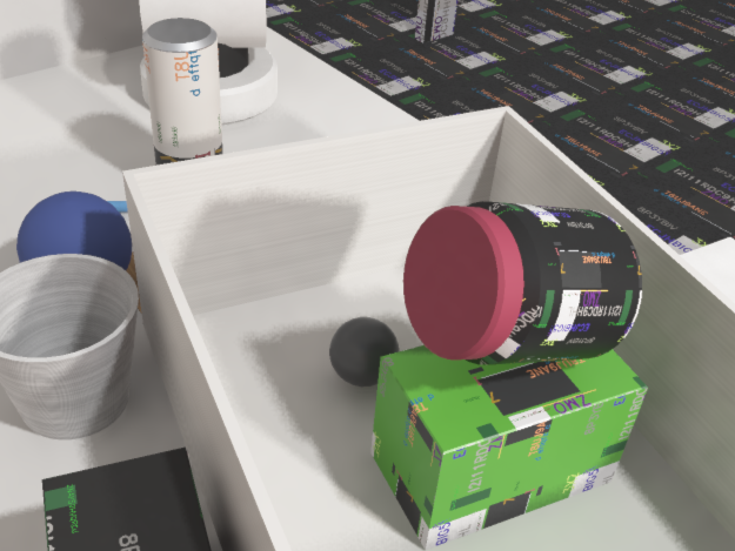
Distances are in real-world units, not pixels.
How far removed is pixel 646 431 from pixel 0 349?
0.38m

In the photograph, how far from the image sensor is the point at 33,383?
17.43 inches

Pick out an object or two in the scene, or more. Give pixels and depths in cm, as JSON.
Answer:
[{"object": "jar", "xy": [521, 283], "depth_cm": 36.6}, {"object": "box", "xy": [496, 435], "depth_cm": 40.4}, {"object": "ball", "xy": [361, 350], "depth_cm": 50.2}, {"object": "can", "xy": [184, 89], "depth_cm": 61.0}]

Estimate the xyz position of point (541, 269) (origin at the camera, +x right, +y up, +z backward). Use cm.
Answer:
(7.5, 0.3, -36.9)

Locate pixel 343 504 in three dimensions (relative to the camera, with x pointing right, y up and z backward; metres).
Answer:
(-0.013, -0.124, -0.461)

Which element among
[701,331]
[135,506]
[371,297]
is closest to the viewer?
[135,506]

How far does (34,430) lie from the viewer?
48.6 cm

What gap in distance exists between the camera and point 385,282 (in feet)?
2.00

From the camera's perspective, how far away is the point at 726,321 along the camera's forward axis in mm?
431

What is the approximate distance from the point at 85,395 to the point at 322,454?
0.444ft

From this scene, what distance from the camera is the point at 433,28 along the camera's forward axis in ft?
8.17

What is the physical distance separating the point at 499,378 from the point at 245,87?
435 millimetres

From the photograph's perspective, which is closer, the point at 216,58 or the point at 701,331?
the point at 701,331

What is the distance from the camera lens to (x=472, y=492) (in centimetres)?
42.6

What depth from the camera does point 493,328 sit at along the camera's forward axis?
36.5 centimetres

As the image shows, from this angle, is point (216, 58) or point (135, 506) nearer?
point (135, 506)

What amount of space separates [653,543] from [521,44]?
89.36 inches

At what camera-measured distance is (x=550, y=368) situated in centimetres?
44.1
